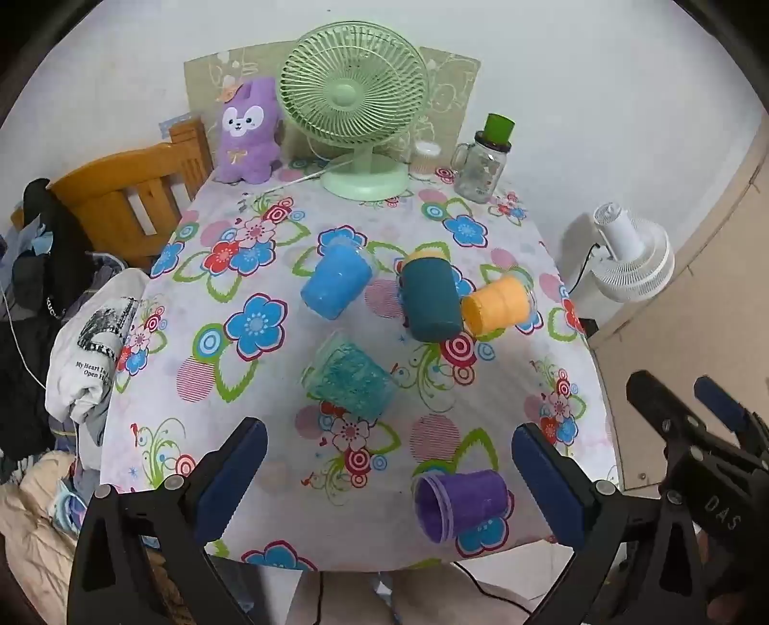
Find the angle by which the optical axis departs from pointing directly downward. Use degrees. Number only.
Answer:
34
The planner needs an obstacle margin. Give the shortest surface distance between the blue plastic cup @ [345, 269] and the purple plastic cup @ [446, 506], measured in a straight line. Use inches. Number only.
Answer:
8
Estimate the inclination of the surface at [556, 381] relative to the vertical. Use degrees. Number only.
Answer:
90
